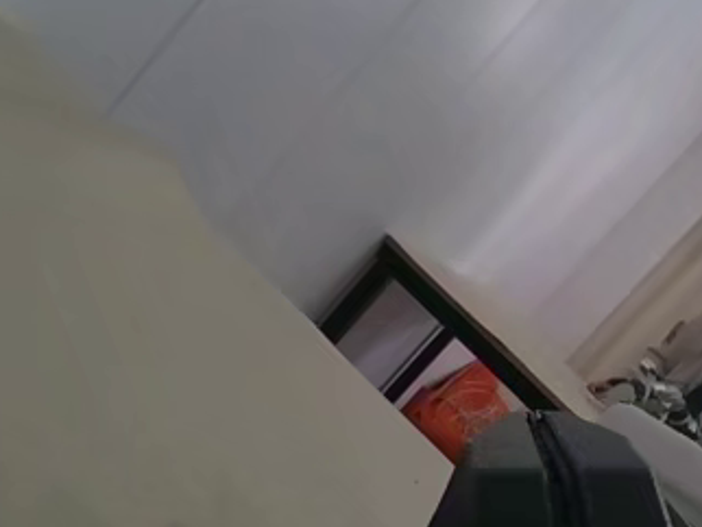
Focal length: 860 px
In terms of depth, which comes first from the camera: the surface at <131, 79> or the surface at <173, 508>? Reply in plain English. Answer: The surface at <173, 508> is nearer the lens.
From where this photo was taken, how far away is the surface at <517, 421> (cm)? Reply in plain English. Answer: That's 9.4 cm.
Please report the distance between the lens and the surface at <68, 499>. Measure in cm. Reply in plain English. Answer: Close to 29.1 cm.
